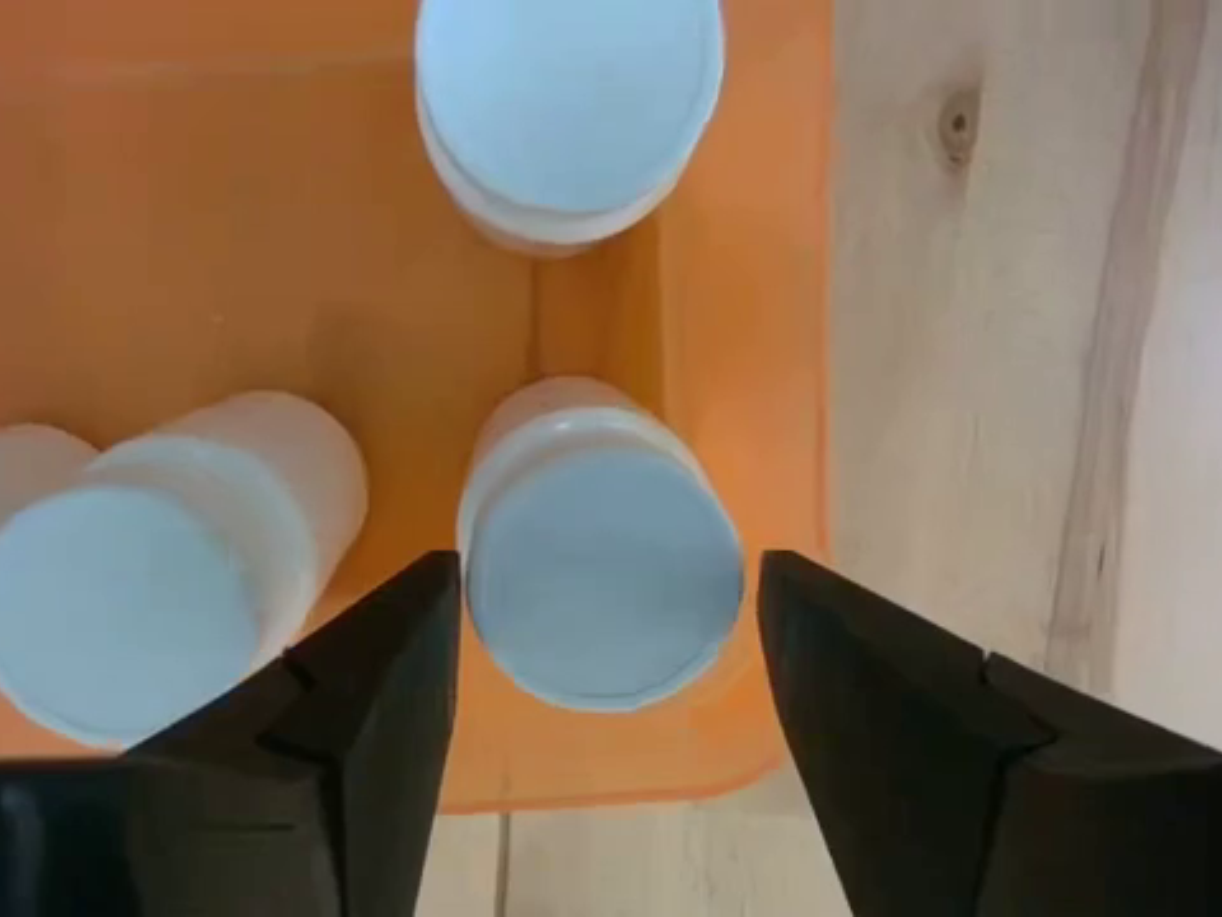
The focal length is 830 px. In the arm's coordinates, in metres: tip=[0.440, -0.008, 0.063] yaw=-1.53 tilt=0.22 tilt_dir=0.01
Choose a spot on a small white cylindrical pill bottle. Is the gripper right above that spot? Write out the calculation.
Small white cylindrical pill bottle: pixel (602, 548)
Going straight down, the gripper lands at: (630, 598)
Gap right in the picture ≈ -0.005 m
Gap up in the picture ≈ 0.008 m
Picture right, in the arm's axes = (cos(yaw), sin(yaw)) = (cos(-1.53), sin(-1.53)) = (0.041, -0.999)
Picture up, in the arm's axes = (-sin(yaw), cos(yaw)) = (0.999, 0.041)
Move = gap right × picture right + gap up × picture up = -0.005 × (0.041, -0.999) + 0.008 × (0.999, 0.041) = (0.008, 0.005) m
New position = tip + move = (0.440, -0.008) + (0.008, 0.005) = (0.448, -0.003) m
Distance to move = √(0.008² + 0.005²) = 0.009 m
Lined up (within 0.02 m)? 0.009 < 0.02, so yes
